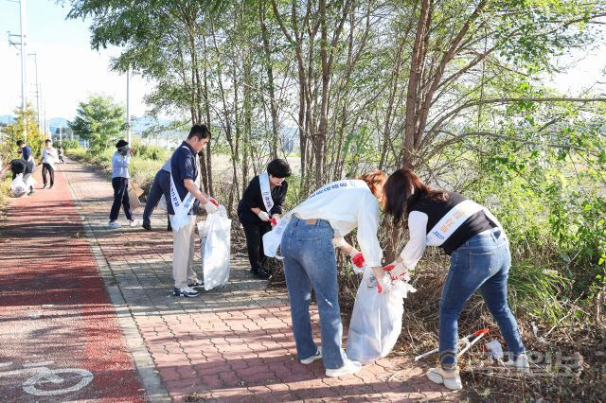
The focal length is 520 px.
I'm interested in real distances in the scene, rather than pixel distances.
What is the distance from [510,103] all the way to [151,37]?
714 cm

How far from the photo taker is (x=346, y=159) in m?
6.57

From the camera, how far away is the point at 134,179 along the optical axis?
19047mm

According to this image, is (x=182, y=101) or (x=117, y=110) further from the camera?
(x=117, y=110)

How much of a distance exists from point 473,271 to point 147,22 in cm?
785

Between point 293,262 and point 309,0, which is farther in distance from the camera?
point 309,0

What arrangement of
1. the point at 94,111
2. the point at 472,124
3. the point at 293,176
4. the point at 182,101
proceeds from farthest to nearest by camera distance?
the point at 94,111, the point at 182,101, the point at 293,176, the point at 472,124

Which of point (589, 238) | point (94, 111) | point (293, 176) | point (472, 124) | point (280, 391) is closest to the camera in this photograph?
point (280, 391)

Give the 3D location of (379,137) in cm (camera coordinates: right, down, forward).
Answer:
(91, -76, 614)

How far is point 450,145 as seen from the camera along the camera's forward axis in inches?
216

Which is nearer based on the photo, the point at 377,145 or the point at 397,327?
the point at 397,327

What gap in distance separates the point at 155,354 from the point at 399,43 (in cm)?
415

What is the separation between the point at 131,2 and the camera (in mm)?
8406

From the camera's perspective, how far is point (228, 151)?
9.98 meters

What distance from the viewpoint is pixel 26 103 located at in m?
25.0

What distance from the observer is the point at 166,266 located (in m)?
7.25

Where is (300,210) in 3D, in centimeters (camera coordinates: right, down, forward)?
(-2, 6, 365)

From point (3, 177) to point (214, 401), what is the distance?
652 inches

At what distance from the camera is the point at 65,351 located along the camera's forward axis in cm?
432

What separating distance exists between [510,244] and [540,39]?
229 centimetres

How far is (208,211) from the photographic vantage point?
19.0ft

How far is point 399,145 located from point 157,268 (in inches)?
145

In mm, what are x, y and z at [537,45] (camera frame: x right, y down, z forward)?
(1982, -1317, 4371)
